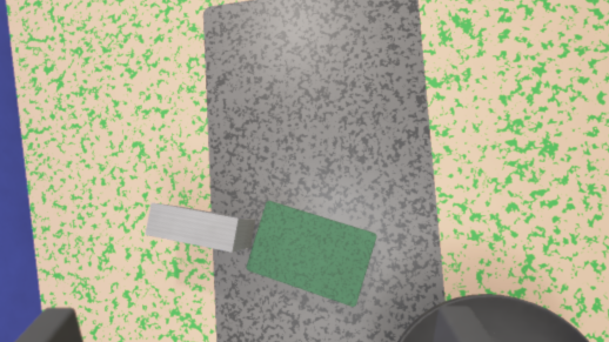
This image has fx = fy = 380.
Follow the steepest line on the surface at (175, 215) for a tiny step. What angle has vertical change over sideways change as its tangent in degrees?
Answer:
0
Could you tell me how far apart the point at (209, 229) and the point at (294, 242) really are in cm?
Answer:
8
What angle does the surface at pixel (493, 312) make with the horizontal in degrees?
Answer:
36
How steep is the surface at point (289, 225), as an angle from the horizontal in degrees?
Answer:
0
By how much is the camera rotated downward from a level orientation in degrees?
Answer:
80
